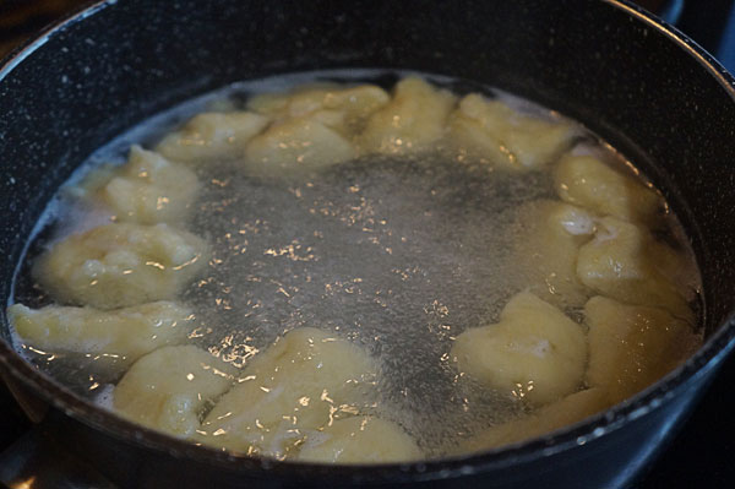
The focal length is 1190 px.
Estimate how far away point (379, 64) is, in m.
0.542
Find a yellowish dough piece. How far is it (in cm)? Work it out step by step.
Pixel: (103, 329)
Endpoints: (15, 329), (189, 329)
Apparent span = 189 - 15 = 174 px
Physical span ≈ 6.0 cm
Depth = focal length · physical span / apparent span = 1190 · 6.0 / 174 = 41.0 cm
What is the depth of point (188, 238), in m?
0.446
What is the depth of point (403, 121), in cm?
49.2
